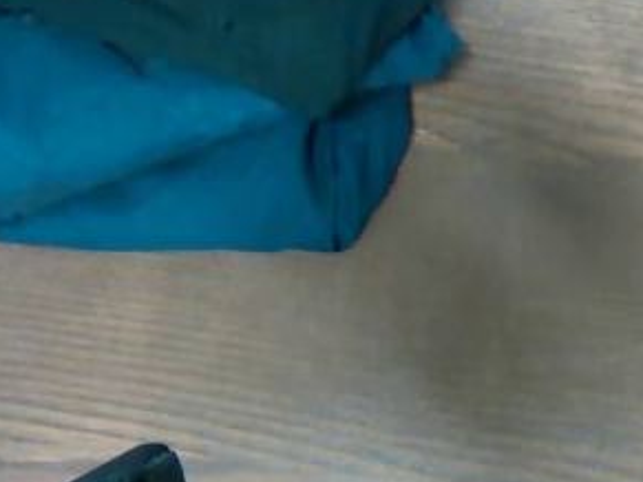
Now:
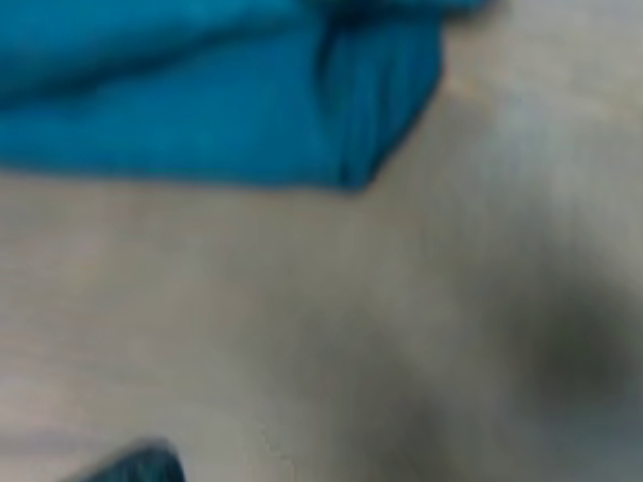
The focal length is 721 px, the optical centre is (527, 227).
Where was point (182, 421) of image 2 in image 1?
[233, 446]
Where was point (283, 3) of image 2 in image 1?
[273, 109]
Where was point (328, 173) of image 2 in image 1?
[323, 245]
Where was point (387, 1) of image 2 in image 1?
[360, 91]
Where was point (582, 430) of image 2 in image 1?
[533, 435]
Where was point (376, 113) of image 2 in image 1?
[359, 186]
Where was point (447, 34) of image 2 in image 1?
[414, 92]
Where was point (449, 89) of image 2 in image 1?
[418, 141]
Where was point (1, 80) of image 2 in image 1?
[56, 194]
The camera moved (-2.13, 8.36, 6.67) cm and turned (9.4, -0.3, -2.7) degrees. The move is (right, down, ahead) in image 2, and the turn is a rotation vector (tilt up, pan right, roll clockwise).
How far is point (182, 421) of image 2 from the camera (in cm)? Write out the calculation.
In image 1: (233, 446)
Lens distortion: small
Without the rotation = (233, 446) rotated by (-9.4, 0.3, 2.7) degrees = (205, 567)
Shift in y = 567 - 421 = 146 px
Pixels from centre = 567 - 227 = 340 px
Depth = (focal length · move down - pixels from centre · move ahead) / shift = (721 · 8.36 - 340 · 6.67) / 146 = (6027.56 - 2267.8) / 146 = 3759.76 / 146 = 25.8 cm
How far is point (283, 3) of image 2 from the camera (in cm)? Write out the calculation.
In image 1: (273, 109)
Lens distortion: small
Without the rotation = (273, 109) rotated by (-9.4, 0.3, 2.7) degrees = (284, 217)
Shift in y = 217 - 3 = 214 px
Pixels from centre = 217 - 227 = -10 px
Depth = (focal length · move down - pixels from centre · move ahead) / shift = (721 · 8.36 - (-10) · 6.67) / 214 = (6027.56 - (-66.7)) / 214 = 6094.26 / 214 = 28.5 cm
